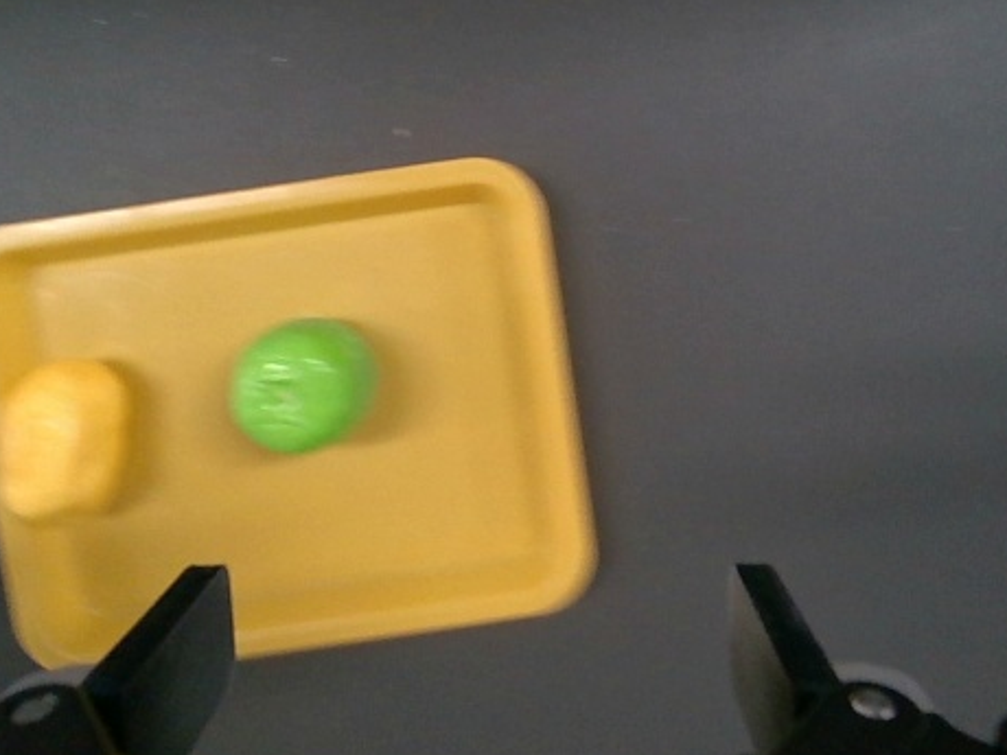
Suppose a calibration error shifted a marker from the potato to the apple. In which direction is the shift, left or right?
right

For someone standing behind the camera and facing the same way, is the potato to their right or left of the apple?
left

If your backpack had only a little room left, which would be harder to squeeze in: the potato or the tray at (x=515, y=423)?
the tray

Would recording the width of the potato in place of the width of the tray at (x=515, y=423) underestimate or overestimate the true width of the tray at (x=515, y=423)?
underestimate

